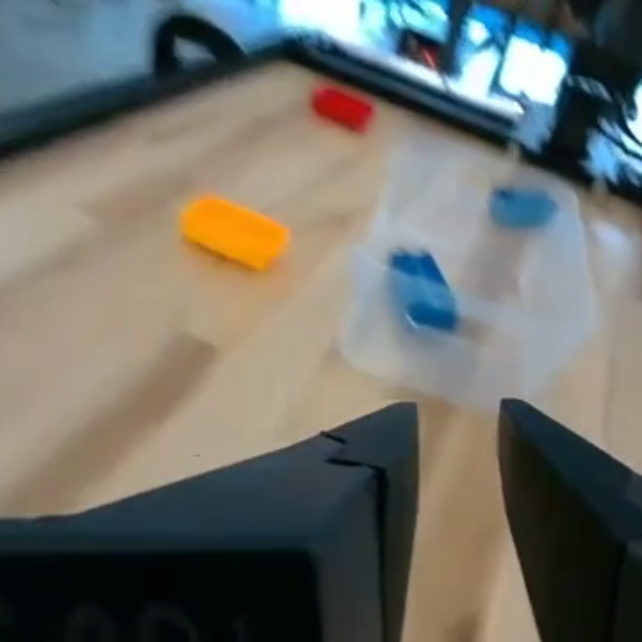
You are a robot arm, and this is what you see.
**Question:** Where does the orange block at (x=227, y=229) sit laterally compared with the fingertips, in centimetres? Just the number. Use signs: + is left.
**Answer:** +13.1

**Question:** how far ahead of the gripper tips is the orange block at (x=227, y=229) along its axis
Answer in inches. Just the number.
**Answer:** 11.4

